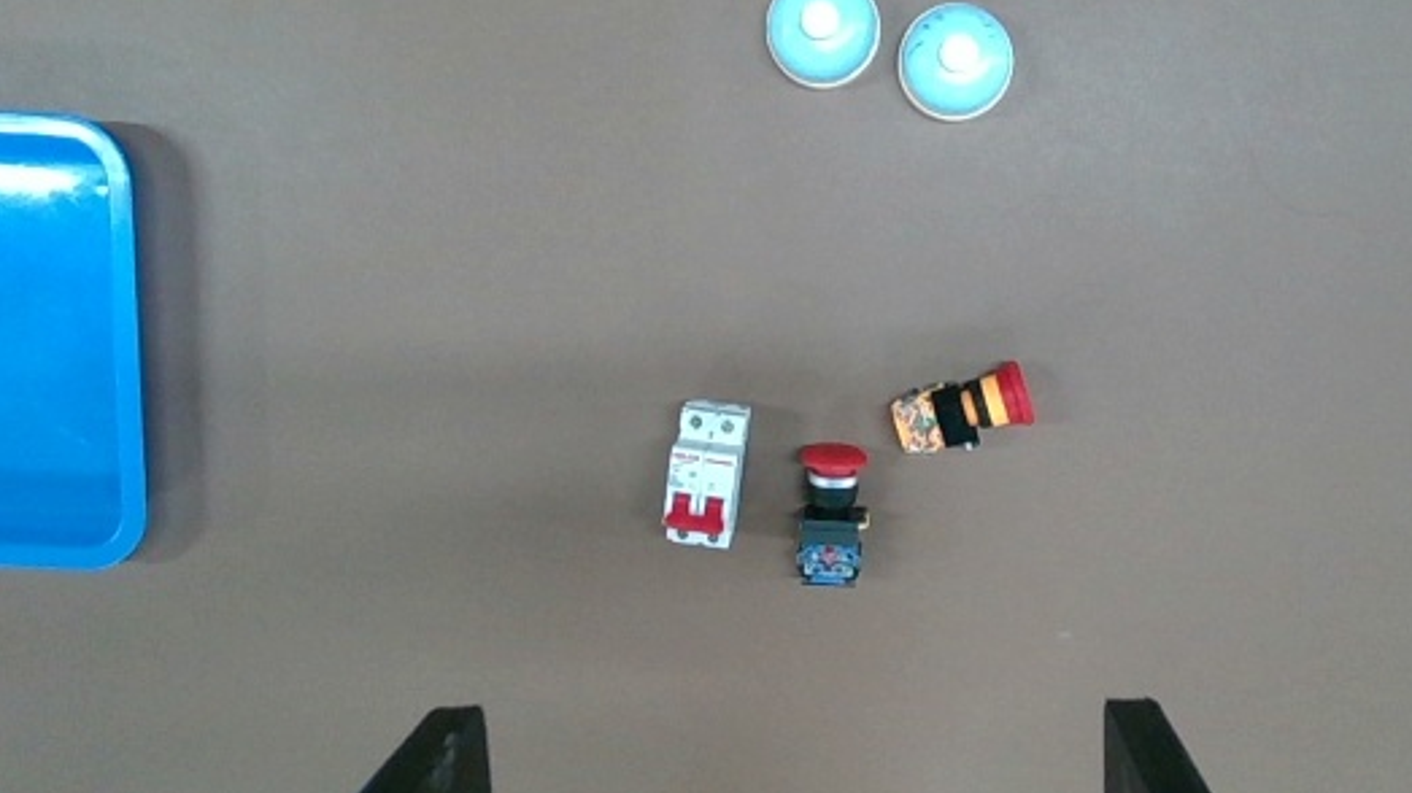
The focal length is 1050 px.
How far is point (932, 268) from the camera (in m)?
0.607
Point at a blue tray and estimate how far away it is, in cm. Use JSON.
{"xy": [68, 397], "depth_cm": 62.4}
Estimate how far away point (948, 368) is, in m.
0.614
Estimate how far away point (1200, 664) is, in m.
0.634
